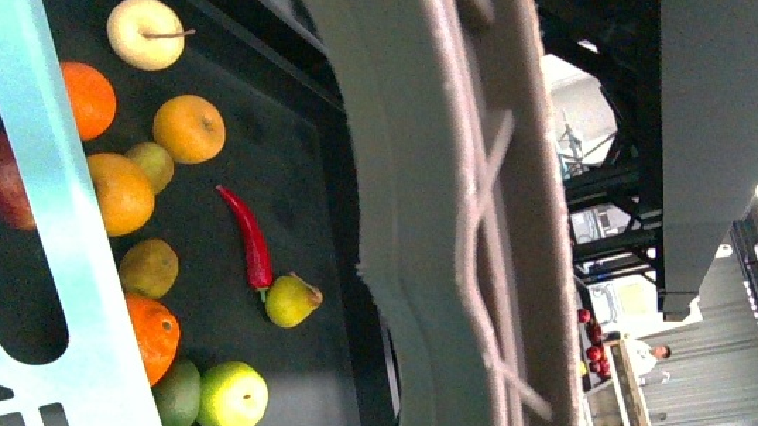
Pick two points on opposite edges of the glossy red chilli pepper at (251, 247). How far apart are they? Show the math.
Actual size ~ 14.2 cm
Opposite edges: (232, 190), (266, 288)
Apparent size = sqrt((266 - 232)**2 + (288 - 190)**2) = 104 px
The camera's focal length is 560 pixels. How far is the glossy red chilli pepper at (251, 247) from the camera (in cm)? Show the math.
Distance = focal length * actual size / apparent size = 560 * 14.2 / 104 = 76.5 cm
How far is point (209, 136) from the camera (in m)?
0.67
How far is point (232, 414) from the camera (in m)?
0.60
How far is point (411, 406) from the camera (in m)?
0.07
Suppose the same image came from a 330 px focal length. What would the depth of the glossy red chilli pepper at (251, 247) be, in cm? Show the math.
Distance = focal length * actual size / apparent size = 330 * 14.2 / 104 = 45.1 cm
